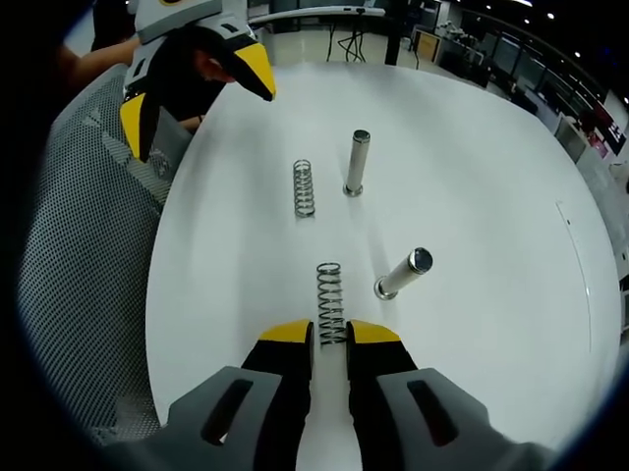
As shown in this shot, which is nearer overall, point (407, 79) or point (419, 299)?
point (419, 299)

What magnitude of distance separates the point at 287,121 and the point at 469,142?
25.5 cm

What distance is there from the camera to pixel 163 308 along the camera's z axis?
0.123m

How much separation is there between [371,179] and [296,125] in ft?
0.390

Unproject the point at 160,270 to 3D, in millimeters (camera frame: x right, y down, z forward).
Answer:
(-140, 33, 138)

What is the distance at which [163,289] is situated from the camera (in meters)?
0.130

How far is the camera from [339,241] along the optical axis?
15.1 cm

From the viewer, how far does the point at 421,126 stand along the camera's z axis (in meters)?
0.234

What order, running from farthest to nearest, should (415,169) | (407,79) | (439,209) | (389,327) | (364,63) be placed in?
(364,63) > (407,79) > (415,169) > (439,209) > (389,327)

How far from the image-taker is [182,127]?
0.213 m

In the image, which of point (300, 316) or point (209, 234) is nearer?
point (300, 316)

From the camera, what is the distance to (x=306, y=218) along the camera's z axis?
6.34 inches

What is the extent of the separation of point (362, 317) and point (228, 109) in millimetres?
330

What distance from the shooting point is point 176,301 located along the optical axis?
0.127 meters

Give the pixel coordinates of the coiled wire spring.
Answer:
(328, 288)

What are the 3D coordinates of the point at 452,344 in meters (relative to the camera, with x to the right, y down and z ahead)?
(0.092, 0.080, 0.111)

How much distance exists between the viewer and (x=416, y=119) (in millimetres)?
243

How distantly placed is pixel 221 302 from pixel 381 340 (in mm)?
108
